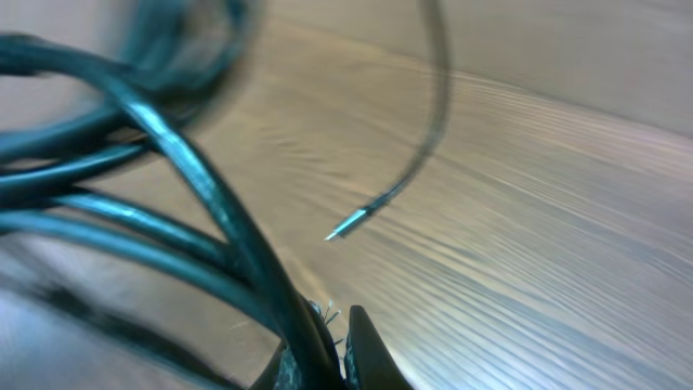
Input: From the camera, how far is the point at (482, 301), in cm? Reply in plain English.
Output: The estimated depth of the point at (482, 301) from the camera is 31.8 cm.
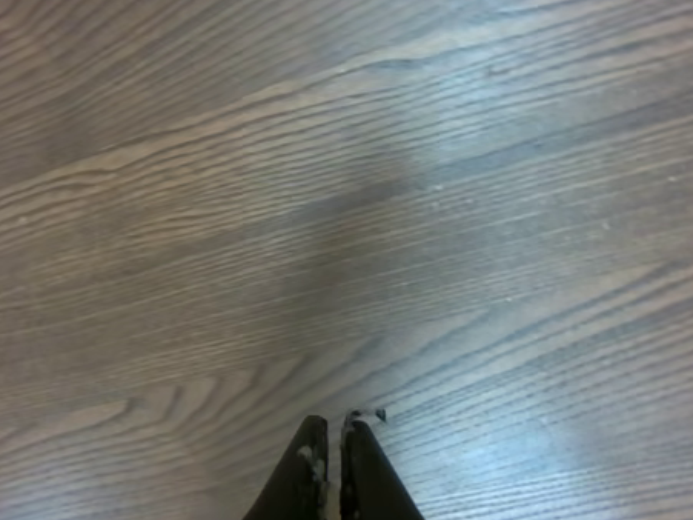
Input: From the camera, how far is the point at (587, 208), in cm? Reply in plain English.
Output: The estimated depth of the point at (587, 208) from the camera is 29.0 cm.
